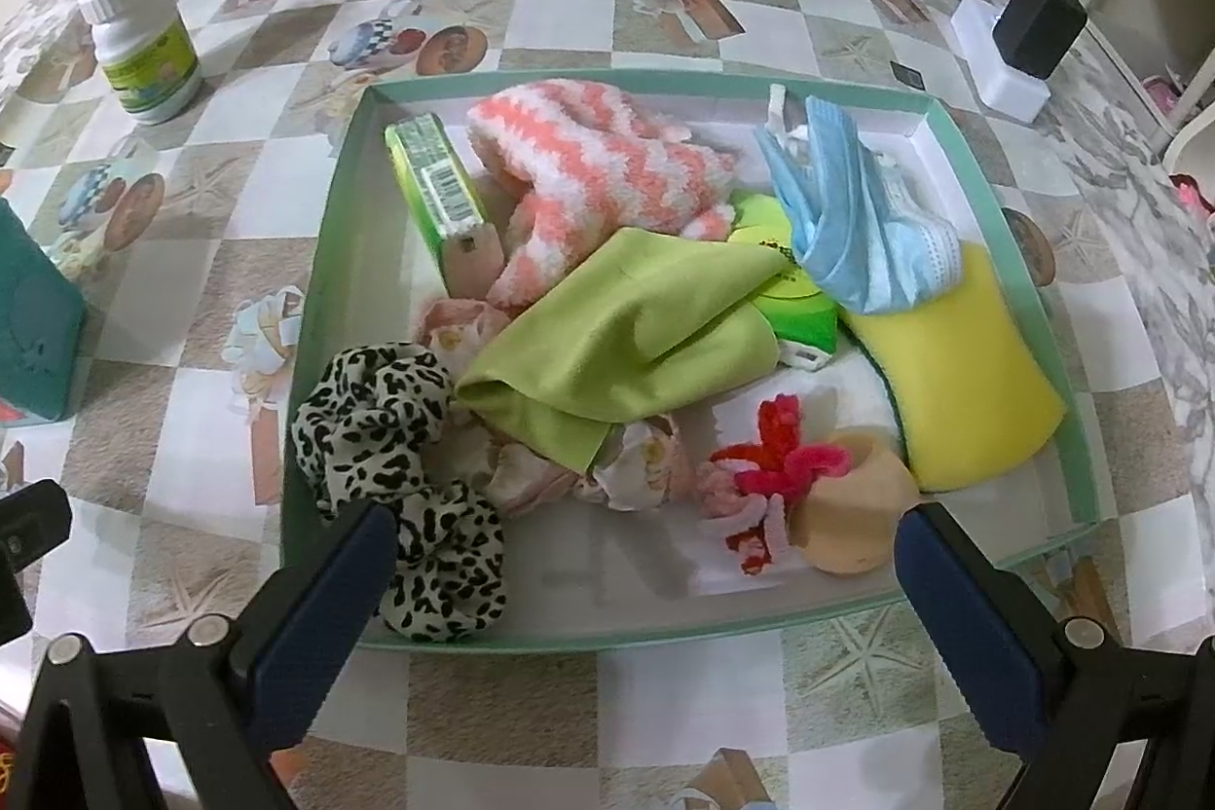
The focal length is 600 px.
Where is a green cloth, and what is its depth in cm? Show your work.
Position in the image: (648, 329)
Endpoints: (585, 262), (666, 412)
Size in pixels = sqrt((666 - 585)^2 + (412 - 262)^2) = 170 px
True size: about 5.6 cm
Distance = focal length * true size / size in pixels = 600 * 5.6 / 170 = 19.8 cm
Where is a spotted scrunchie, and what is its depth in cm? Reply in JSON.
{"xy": [362, 430], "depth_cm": 15.6}
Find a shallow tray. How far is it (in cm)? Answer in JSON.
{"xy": [589, 575], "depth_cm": 18.3}
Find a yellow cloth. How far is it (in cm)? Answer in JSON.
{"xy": [978, 408], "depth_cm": 19.3}
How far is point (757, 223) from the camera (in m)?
0.224
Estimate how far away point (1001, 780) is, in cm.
14.9
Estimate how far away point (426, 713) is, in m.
0.153
